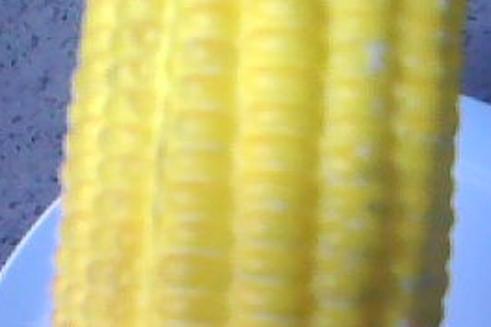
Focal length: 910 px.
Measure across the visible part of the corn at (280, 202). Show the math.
True size: about 4.0 cm
Opposite edges: (64, 183), (448, 217)
Size in pixels = sqrt((448 - 64)^2 + (217 - 183)^2) = 386 px
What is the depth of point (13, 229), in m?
0.270
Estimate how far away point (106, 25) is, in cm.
9.7
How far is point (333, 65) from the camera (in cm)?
8.8
